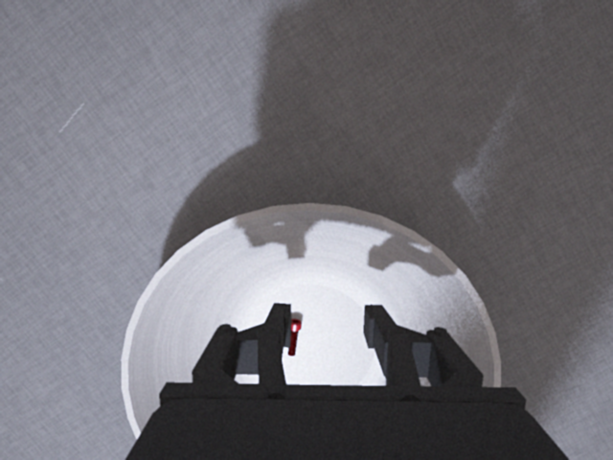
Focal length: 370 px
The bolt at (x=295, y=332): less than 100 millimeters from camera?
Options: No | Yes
No
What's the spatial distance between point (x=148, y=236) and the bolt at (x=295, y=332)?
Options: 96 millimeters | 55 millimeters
96 millimeters
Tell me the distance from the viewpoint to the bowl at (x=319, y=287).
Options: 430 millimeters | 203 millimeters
203 millimeters
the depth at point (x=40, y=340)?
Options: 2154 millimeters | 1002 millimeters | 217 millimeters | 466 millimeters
217 millimeters
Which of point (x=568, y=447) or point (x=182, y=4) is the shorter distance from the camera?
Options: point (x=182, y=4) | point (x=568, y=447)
point (x=182, y=4)
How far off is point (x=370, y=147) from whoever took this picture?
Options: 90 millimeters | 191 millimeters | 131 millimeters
191 millimeters
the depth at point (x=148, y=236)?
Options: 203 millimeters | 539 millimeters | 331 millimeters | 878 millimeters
203 millimeters
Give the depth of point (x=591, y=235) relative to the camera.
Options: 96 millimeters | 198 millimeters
198 millimeters
